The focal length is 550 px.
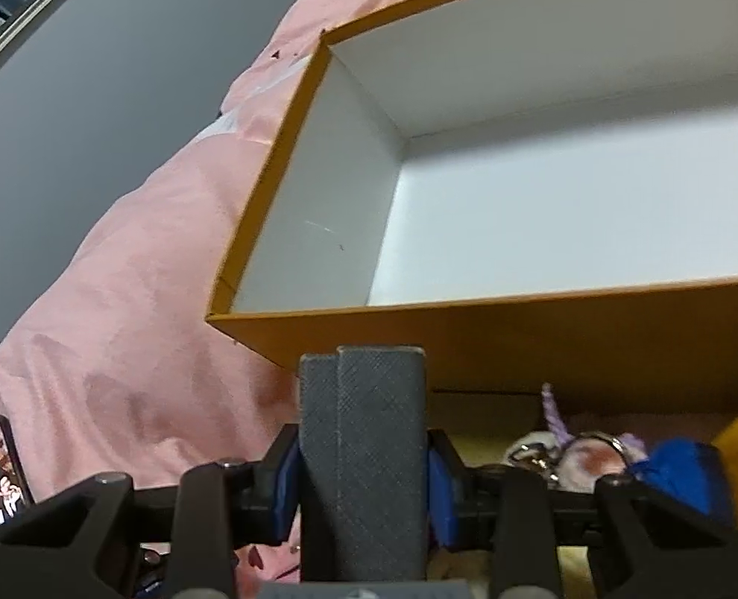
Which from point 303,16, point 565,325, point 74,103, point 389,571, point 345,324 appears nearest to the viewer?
point 389,571

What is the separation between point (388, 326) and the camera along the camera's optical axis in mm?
217

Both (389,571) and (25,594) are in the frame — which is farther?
(389,571)

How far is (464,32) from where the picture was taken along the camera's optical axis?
31.9cm

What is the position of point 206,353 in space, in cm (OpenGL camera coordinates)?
(-9.3, -3.1, -31.1)

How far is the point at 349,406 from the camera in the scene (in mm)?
117

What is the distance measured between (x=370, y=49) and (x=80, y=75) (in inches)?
47.17

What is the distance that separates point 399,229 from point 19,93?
118.5 cm

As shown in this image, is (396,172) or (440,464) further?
(396,172)

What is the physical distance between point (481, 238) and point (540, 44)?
13.2 centimetres

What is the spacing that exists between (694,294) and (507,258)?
7.35 inches

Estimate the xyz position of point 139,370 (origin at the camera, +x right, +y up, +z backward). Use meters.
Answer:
(-0.128, -0.039, -0.293)

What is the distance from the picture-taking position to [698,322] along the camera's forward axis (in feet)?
0.50

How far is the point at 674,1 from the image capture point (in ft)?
0.83

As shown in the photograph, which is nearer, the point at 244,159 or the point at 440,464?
the point at 440,464

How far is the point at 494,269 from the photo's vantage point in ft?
1.08

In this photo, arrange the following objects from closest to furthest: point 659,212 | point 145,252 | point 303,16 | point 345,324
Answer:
point 345,324, point 659,212, point 145,252, point 303,16

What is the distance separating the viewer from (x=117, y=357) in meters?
0.29

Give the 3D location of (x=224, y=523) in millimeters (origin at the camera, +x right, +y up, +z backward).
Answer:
(-21, -33, -76)

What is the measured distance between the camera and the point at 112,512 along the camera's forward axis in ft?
0.24

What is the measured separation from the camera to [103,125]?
126.9 centimetres

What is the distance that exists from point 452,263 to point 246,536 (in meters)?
0.27

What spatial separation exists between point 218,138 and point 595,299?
36.6 centimetres
